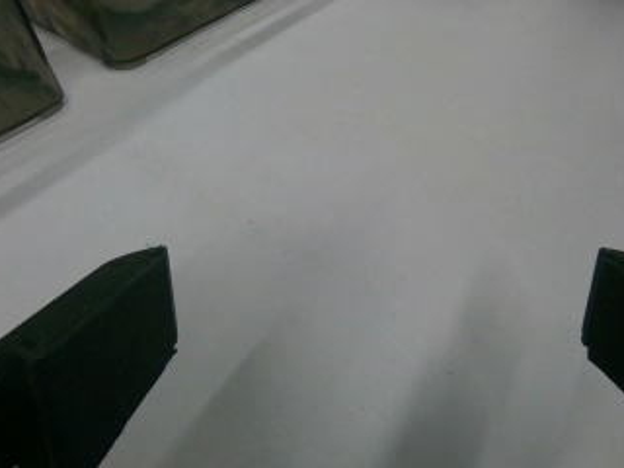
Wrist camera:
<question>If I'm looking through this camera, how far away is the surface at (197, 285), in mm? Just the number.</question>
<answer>137</answer>
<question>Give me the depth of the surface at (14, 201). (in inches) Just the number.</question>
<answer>6.0</answer>
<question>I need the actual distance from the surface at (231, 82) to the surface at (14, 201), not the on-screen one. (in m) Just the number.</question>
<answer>0.099</answer>
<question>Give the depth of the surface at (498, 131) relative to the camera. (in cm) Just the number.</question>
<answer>19.0</answer>
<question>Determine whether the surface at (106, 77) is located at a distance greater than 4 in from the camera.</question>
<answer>Yes.</answer>
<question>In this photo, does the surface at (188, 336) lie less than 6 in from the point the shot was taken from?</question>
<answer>Yes.</answer>
